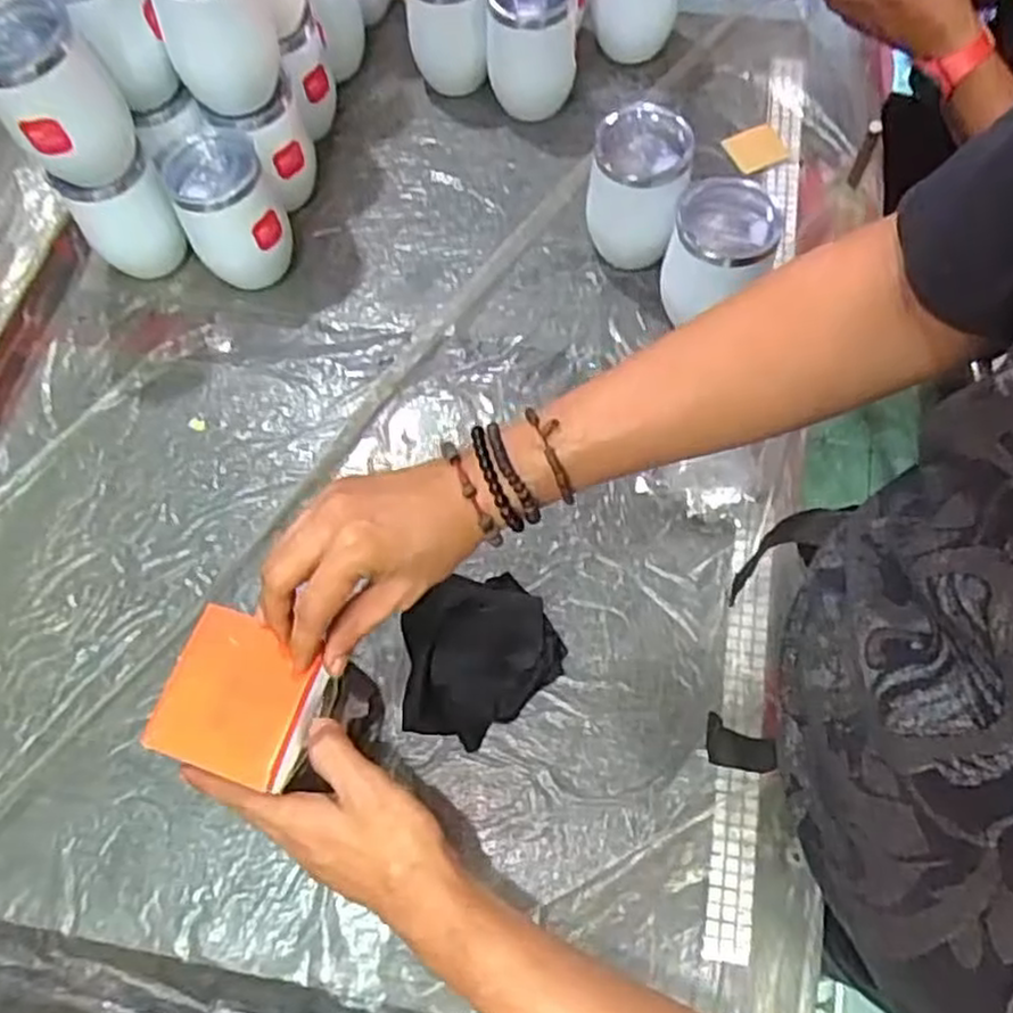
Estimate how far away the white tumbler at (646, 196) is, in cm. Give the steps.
Edges: (650, 101), (623, 270)
Physical size ≈ 14.6 cm
Size in the image = sqrt((650 - 623)^2 + (270 - 101)^2) = 171 px
Focal length ≈ 820 px
Distance from the camera = focal length * physical size / size in the image = 820 * 14.6 / 171 = 70.0 cm
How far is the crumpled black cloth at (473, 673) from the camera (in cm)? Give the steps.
Edges: (469, 578), (469, 752)
Physical size ≈ 12.3 cm
Size in the image = 752 - 578 = 174 px
Distance from the camera = focal length * physical size / size in the image = 820 * 12.3 / 174 = 58.0 cm
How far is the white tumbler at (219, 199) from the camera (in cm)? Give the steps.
Edges: (189, 134), (268, 288)
Physical size ≈ 15.0 cm
Size in the image = sqrt((268 - 189)^2 + (288 - 134)^2) = 173 px
Distance from the camera = focal length * physical size / size in the image = 820 * 15.0 / 173 = 71.1 cm
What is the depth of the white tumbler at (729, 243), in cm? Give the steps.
Edges: (711, 176), (711, 308)
Physical size ≈ 10.6 cm
Size in the image = 308 - 176 = 132 px
Distance from the camera = focal length * physical size / size in the image = 820 * 10.6 / 132 = 65.8 cm
